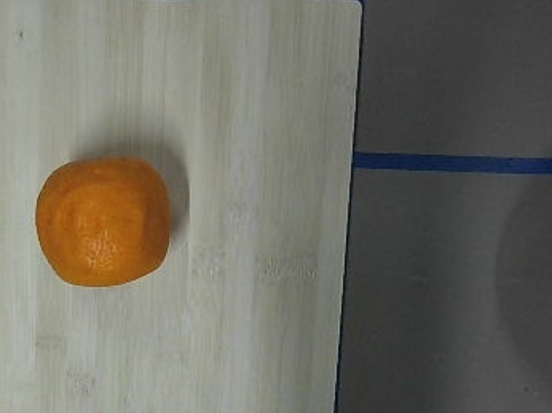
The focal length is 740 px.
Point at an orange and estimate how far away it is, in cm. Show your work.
Position in the image: (101, 209)
Endpoints: (35, 222), (169, 222)
Size in pixels = 169 - 35 = 134 px
Real size ≈ 7.2 cm
Depth = focal length × real size / size in pixels = 740 × 7.2 / 134 = 39.8 cm
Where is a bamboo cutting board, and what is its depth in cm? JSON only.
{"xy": [189, 377], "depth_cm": 47.1}
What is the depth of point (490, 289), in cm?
47.2
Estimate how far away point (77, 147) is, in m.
0.45
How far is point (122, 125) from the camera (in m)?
0.45
